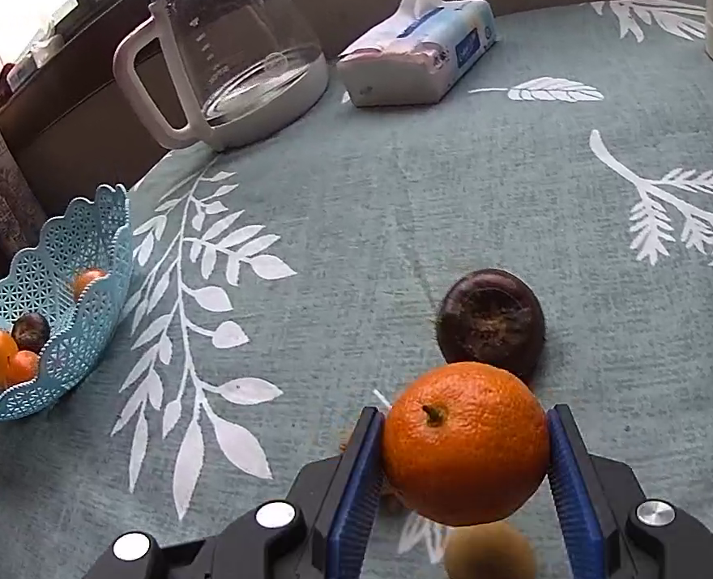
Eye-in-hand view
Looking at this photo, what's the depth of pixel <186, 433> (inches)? 9.2 inches
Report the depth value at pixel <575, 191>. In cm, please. 23.3 centimeters
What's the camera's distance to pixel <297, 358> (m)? 0.237 meters
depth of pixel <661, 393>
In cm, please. 14.6 centimeters
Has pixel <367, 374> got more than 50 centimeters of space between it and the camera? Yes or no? No
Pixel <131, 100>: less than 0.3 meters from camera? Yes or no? No
